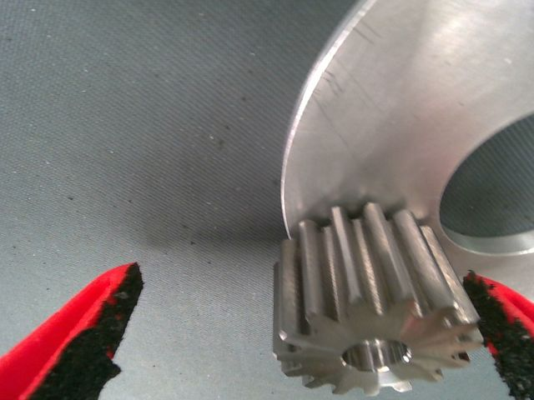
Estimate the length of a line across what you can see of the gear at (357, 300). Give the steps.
Real span ≈ 4.3 cm
Endpoints: (275, 310), (462, 288)
Apparent span = √((462 - 275)² + (310 - 288)²) = 188 px
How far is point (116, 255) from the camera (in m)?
0.12
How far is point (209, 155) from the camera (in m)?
0.09
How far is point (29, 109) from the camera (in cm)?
8.2
